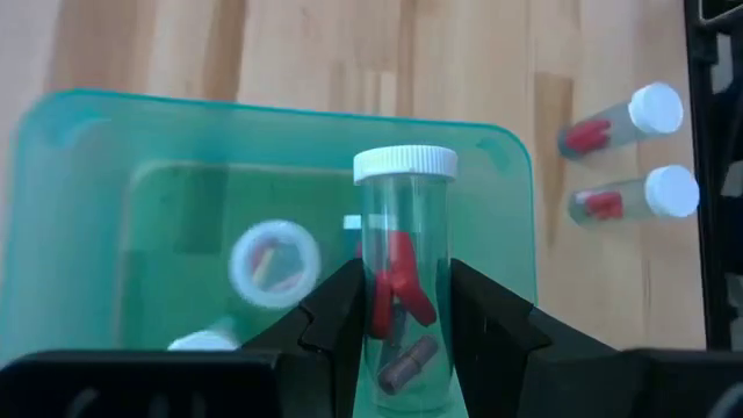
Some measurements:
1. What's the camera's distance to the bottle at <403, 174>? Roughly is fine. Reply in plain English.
It's 9 cm away.
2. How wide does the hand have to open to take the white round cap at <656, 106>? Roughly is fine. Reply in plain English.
Around 3 cm across.
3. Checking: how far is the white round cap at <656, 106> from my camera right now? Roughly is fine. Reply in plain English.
19 cm.
